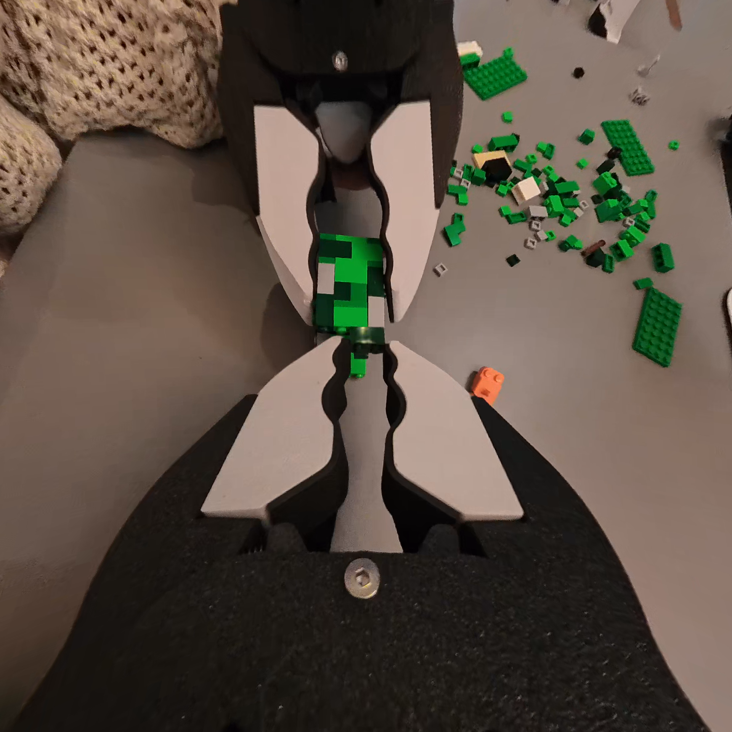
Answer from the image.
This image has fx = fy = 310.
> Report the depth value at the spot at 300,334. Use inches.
~8.1 in
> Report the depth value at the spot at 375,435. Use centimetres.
~19.8 cm
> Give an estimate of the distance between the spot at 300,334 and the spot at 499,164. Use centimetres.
~22.4 cm
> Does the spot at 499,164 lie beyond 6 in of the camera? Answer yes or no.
Yes
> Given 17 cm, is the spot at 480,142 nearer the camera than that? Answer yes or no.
No
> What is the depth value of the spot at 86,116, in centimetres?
~20.1 cm
